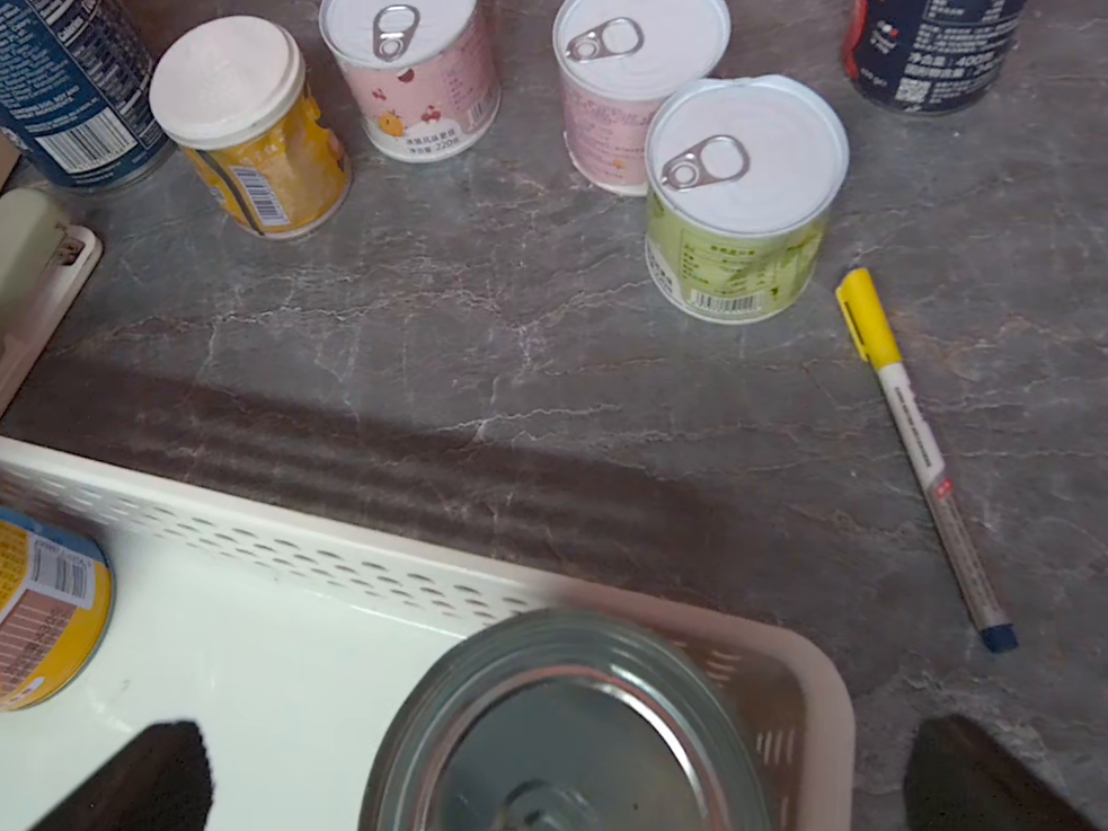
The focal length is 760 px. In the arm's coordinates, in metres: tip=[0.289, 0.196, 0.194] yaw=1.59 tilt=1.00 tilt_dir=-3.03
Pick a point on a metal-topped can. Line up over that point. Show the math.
Metal-topped can: pixel (576, 825)
Going straight down, the gripper lands at: (600, 786)
Error right in the picture ≈ -0.005 m
Error up in the picture ≈ -0.006 m
Picture right, in the arm's axes = (cos(yaw), sin(yaw)) = (cos(1.59), sin(1.59)) = (-0.019, 1.000)
Picture up, in the arm's axes = (-sin(yaw), cos(yaw)) = (-1.000, -0.019)
Move = error right · picture right + error up · picture up = -0.005 · (-0.019, 1.000) + (-0.006) · (-1.000, -0.019) = (0.006, -0.005) m
Goal = tip + move = (0.289, 0.196) + (0.006, -0.005) = (0.295, 0.191) m
Length of the move = √(0.006² + (-0.005)²) = 0.008 m
Lined up before the move (within 0.02 m)? 0.008 < 0.02, so yes
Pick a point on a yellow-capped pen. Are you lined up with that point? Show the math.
Yellow-capped pen: pixel (922, 451)
Going straight down, the gripper lands at: (600, 786)
Error right in the picture ≈ 0.113 m
Error up in the picture ≈ 0.105 m
Picture right, in the arm's axes = (cos(yaw), sin(yaw)) = (cos(1.59), sin(1.59)) = (-0.019, 1.000)
Picture up, in the arm's axes = (-sin(yaw), cos(yaw)) = (-1.000, -0.019)
Move = error right · picture right + error up · picture up = 0.113 · (-0.019, 1.000) + 0.105 · (-1.000, -0.019) = (-0.107, 0.111) m
Goal = tip + move = (0.289, 0.196) + (-0.107, 0.111) = (0.182, 0.307) m
Length of the move = √((-0.107)² + 0.111²) = 0.154 m
Lined up (within 0.02 m)? 0.154 ≥ 0.02, so no
